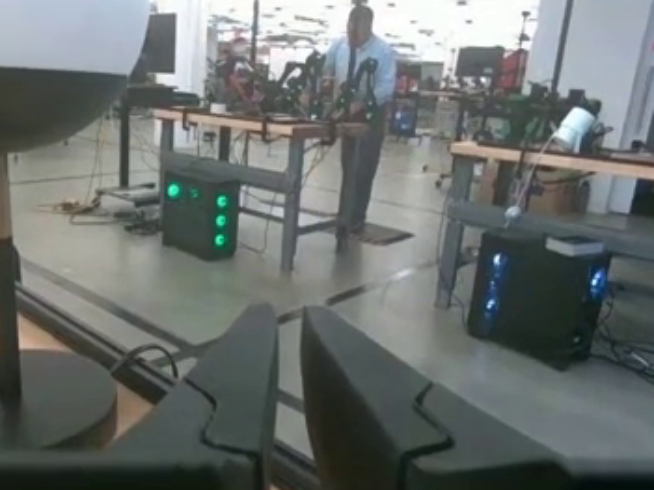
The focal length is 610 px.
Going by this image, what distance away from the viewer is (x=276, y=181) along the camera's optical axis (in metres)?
3.607

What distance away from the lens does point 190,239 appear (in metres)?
3.699

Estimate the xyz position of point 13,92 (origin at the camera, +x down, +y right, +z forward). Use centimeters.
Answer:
(-8.5, -17.4, 31.1)

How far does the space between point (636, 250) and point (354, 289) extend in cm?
132.6

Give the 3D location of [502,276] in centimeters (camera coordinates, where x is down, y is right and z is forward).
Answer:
(14.8, 79.5, 296.1)

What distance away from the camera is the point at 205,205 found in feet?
11.823

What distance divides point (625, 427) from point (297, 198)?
2.024 m

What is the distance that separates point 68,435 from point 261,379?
0.351 meters

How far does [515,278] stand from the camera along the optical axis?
2.920 meters

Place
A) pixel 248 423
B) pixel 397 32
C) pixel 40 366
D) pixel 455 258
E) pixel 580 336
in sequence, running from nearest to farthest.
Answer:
pixel 248 423 → pixel 40 366 → pixel 580 336 → pixel 455 258 → pixel 397 32

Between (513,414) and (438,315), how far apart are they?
0.920 meters

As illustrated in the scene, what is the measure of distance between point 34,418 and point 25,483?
40.7cm

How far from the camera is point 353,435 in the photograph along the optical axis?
0.265 ft

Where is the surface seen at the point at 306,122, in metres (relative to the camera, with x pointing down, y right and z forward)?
(-0.712, -0.132, 3.517)

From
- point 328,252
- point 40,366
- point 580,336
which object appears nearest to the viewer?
point 40,366

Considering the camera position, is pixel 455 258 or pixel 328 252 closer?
pixel 455 258

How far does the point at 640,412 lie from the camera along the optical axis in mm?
2415

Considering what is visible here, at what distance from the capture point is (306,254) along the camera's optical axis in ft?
12.917

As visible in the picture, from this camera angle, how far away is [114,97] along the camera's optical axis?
37.9 cm

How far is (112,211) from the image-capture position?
4.459m

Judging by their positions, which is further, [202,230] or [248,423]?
[202,230]

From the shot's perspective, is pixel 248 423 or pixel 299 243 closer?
pixel 248 423

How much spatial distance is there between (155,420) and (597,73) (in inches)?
210.22
